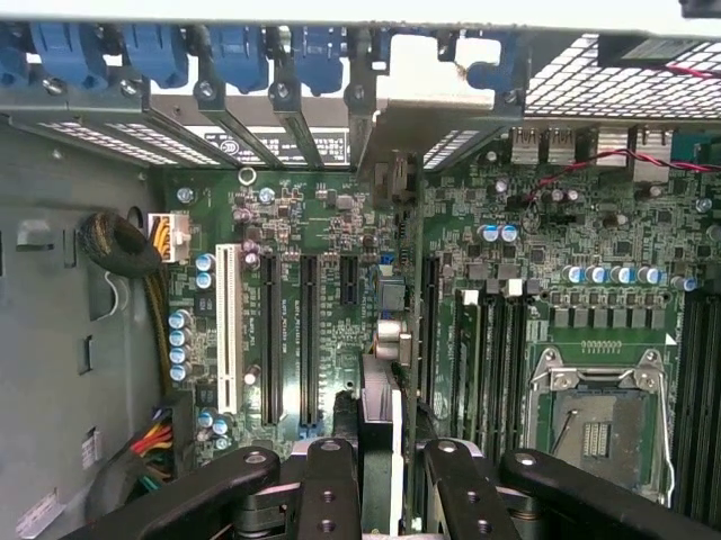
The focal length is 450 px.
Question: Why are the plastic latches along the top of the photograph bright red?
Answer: The plastic latches along the top are blue, not red.

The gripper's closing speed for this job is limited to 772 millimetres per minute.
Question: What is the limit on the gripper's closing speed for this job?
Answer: The closing speed is limited to 772 millimetres per minute.

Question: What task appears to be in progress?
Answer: Installing or removing an expansion card

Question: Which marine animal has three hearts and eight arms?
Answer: The octopus

Question: Is pixel (278,113) further back in the scene than pixel (704,423)?
Answer: No

Question: the open CPU socket seen at (596,423) further from lens than the slot brackets seen at (283,111)
Answer: Yes

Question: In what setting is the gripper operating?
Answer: Inside an open computer case

Question: What's the distance from my viewpoint to the gpu seen at (381,388)? Tell me briefly.
Answer: Close to 13.3 cm.

